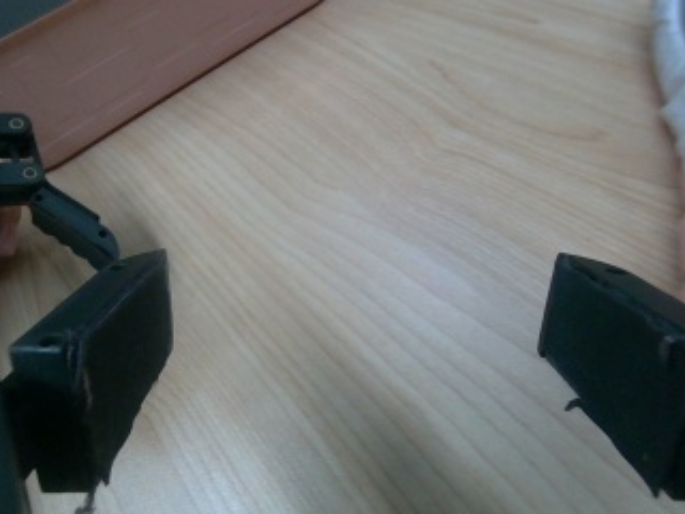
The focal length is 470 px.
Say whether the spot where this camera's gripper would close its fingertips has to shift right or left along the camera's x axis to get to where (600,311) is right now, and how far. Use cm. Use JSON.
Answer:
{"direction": "right", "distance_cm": 4.3}

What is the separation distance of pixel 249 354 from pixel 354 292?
0.153 ft

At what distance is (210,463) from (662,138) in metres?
0.216

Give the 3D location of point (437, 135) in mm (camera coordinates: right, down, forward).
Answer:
(45, -57, 223)

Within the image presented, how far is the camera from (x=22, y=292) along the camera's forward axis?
214 millimetres

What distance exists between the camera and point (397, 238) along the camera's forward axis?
19.3 centimetres

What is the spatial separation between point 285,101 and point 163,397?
0.559ft

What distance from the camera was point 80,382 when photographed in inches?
2.41

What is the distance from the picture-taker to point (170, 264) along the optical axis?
0.679ft

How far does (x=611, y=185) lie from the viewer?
190 mm

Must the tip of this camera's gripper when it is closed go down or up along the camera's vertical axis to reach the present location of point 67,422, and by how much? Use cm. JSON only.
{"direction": "down", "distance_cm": 1.7}

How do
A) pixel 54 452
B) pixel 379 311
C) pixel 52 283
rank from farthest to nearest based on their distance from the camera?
pixel 52 283 > pixel 379 311 > pixel 54 452

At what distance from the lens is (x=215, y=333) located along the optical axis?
18.2cm

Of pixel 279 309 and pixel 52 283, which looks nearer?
pixel 279 309

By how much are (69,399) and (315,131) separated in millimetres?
201

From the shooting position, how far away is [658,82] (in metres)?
0.218

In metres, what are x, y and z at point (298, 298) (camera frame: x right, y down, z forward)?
(-0.018, 0.017, 0.185)

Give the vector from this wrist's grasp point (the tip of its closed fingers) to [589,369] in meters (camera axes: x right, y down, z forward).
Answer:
(0.043, 0.013, -0.028)

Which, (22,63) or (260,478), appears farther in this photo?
(22,63)

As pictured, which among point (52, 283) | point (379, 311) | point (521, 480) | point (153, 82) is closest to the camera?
point (521, 480)

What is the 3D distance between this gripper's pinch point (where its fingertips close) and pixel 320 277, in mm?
77

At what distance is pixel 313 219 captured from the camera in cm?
20.7

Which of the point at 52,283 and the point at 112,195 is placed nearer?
the point at 52,283

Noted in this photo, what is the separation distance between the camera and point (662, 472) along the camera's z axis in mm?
71

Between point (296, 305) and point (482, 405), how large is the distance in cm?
7.6

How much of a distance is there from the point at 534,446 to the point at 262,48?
0.271 meters

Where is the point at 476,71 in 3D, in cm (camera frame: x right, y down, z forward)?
(6.9, -9.6, 24.5)
